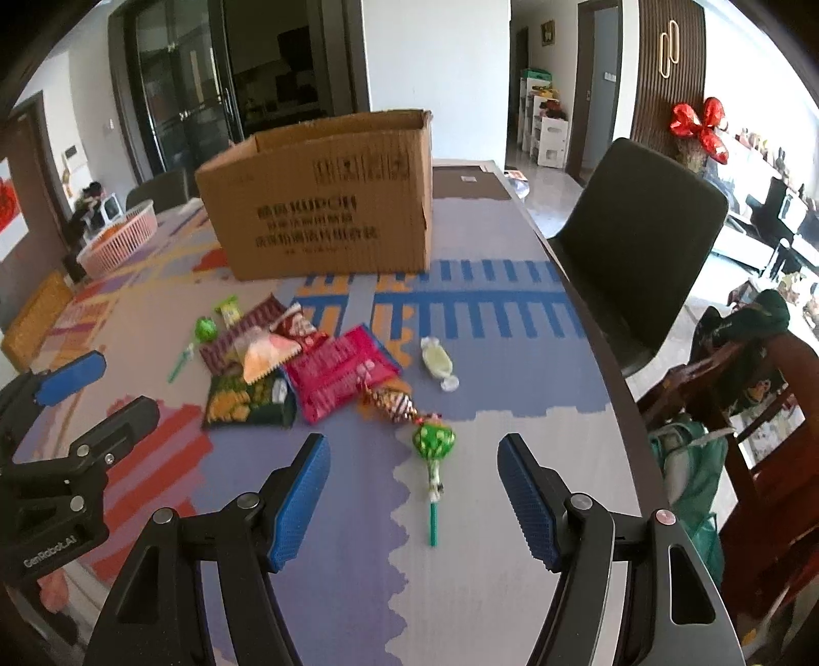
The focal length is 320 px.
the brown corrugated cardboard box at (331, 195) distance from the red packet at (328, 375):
6.2 in
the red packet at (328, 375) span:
2.9 in
